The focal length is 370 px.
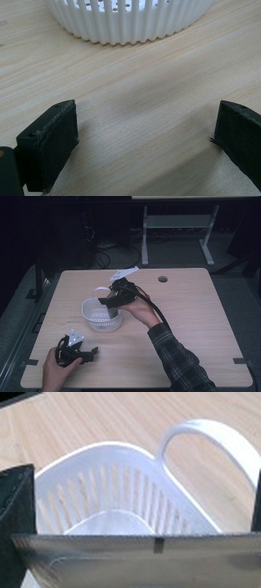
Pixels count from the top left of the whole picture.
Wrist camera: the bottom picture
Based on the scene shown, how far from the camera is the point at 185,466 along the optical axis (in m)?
0.360

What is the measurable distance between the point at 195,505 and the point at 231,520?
5.01 inches

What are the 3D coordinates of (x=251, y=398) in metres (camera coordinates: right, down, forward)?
(0.136, -0.105, 0.420)

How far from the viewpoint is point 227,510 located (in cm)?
33.0

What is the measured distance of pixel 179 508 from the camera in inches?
8.94

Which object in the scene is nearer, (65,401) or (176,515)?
(176,515)

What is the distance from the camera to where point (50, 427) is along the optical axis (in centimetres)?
39.2

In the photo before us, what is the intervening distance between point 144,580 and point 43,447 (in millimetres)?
320

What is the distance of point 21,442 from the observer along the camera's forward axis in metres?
0.380

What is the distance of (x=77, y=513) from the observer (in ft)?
0.898

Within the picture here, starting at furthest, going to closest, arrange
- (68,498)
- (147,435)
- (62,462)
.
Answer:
(147,435), (68,498), (62,462)

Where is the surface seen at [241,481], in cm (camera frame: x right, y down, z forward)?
(10.2, -0.8, 34.9)

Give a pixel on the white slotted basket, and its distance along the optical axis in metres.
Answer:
[89,484], 0.258 metres

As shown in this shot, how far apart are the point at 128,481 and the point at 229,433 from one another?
0.353 ft

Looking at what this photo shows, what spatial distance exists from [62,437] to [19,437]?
4.6 cm

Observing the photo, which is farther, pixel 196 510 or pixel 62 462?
pixel 62 462

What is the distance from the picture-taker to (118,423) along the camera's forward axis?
15.57 inches

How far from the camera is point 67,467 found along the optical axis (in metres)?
0.235
